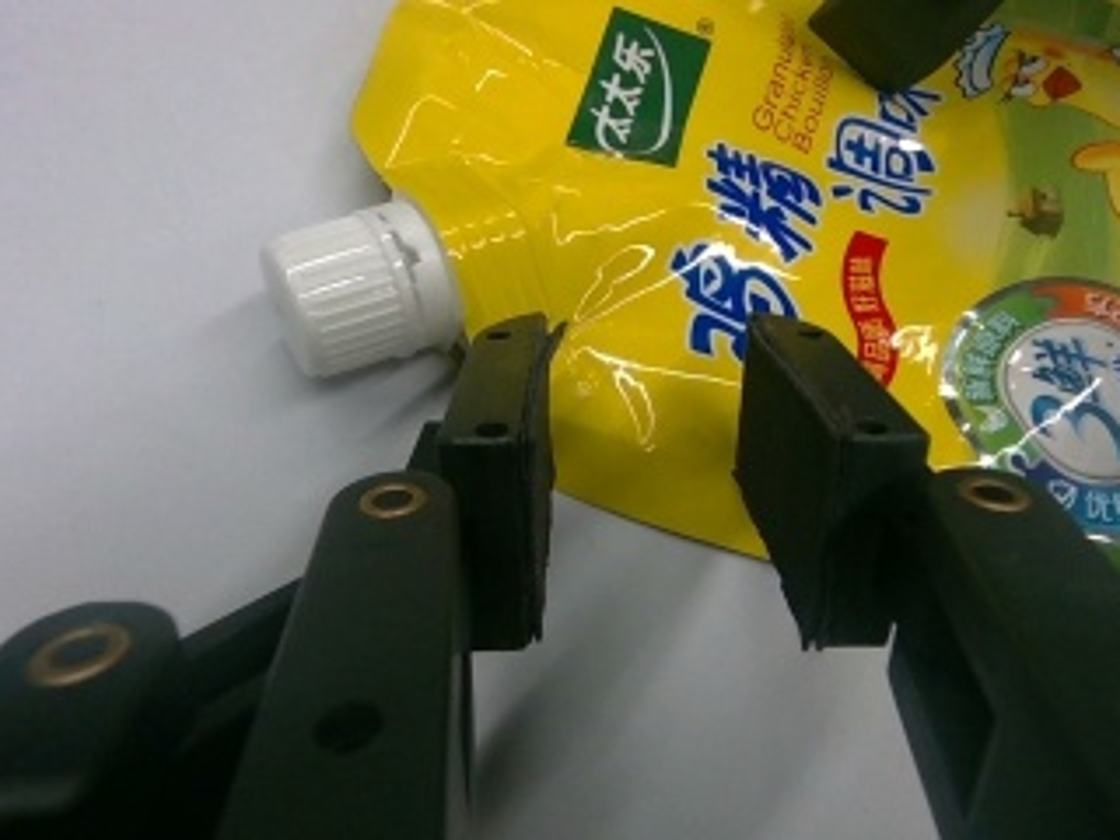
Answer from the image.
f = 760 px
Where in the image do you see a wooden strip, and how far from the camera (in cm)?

I don't see the wooden strip anywhere in the frame.

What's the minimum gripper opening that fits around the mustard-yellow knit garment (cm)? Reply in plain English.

I don't see a mustard-yellow knit garment.

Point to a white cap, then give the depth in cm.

362,285, 10.4 cm

